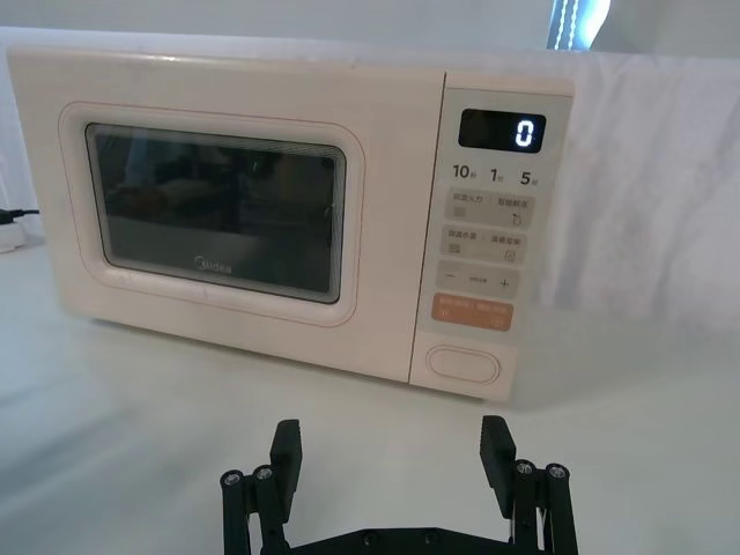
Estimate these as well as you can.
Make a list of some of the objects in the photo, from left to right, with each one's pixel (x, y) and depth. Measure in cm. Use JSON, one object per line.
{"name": "white microwave oven", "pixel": [385, 222], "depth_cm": 33.3}
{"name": "white curtain", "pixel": [645, 220], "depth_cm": 58.1}

